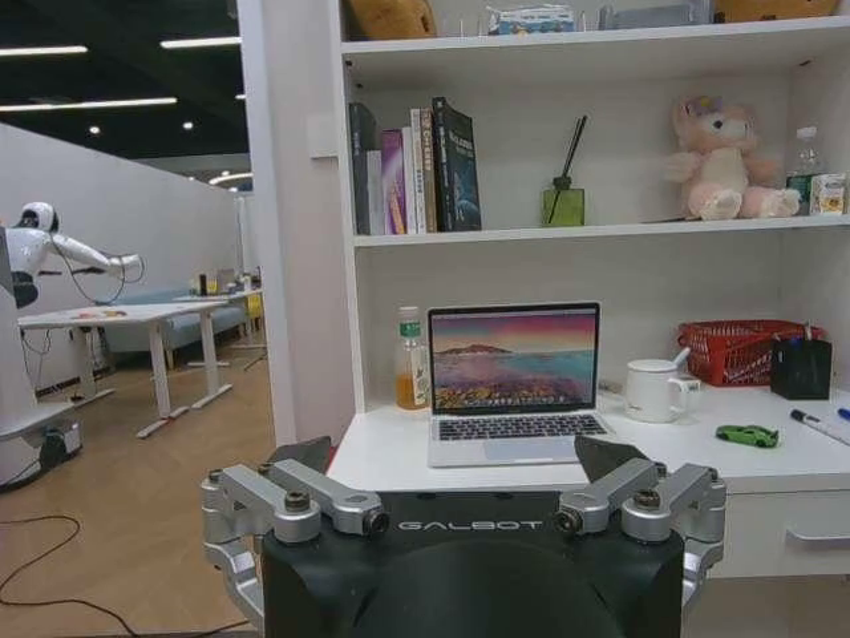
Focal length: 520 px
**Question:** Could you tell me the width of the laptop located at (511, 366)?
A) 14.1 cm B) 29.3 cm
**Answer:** B

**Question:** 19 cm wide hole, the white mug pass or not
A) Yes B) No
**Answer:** A

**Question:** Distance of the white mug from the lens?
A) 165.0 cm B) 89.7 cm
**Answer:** B

